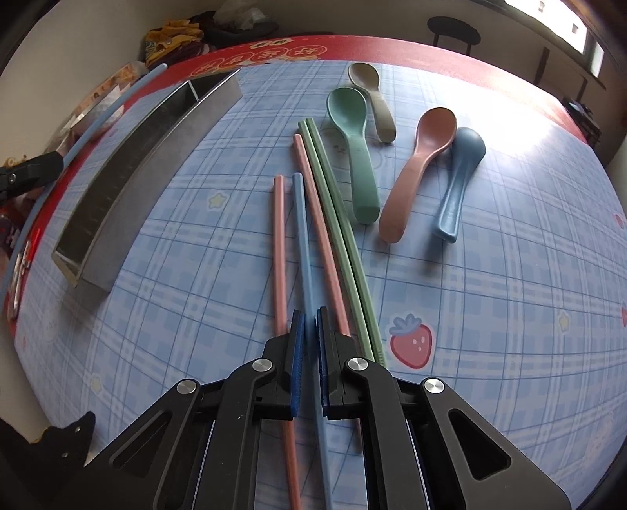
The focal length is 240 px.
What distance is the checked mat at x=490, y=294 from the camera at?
0.118 m.
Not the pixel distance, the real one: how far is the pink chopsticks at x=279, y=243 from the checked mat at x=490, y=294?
0.136 m.
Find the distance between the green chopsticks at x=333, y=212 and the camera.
0.151 m.
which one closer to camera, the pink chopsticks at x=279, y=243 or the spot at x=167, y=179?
The pink chopsticks at x=279, y=243.
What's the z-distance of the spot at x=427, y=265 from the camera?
0.132 m.
